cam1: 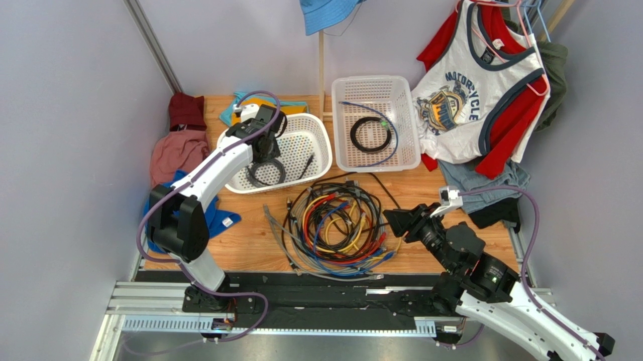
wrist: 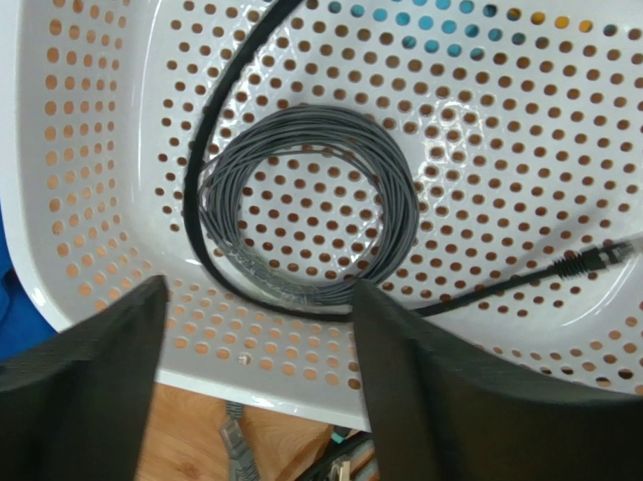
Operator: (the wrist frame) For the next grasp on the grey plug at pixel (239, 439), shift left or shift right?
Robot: left
